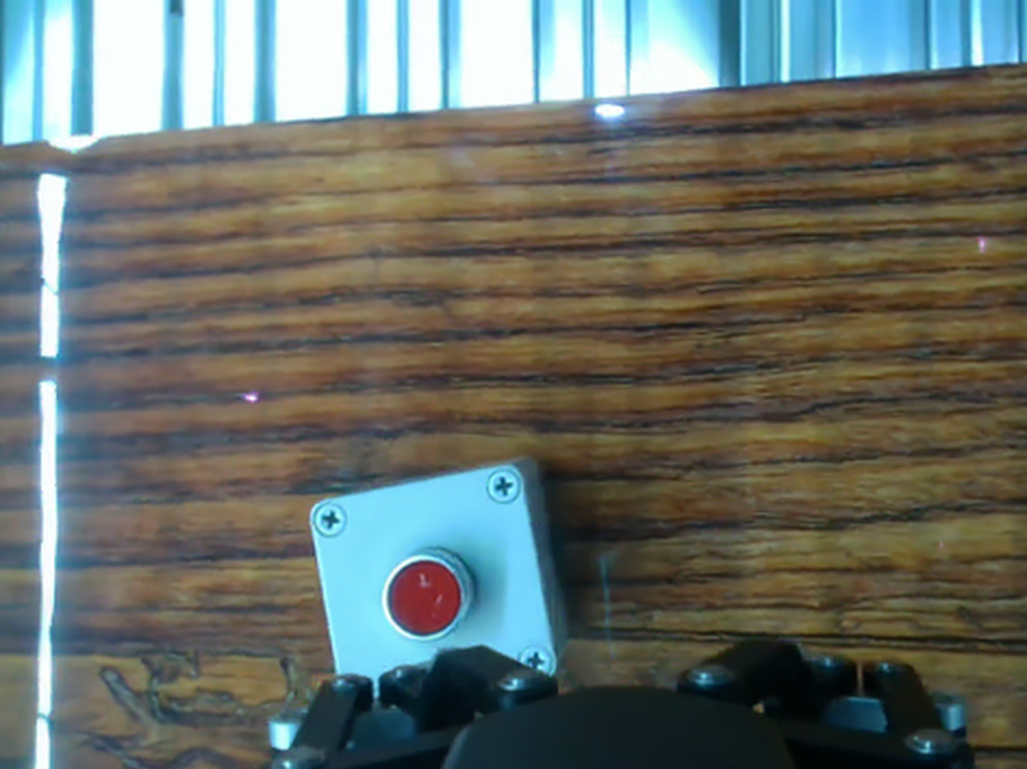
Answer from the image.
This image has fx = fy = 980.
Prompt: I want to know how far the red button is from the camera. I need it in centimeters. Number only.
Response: 30.6

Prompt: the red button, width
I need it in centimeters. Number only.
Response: 2.4

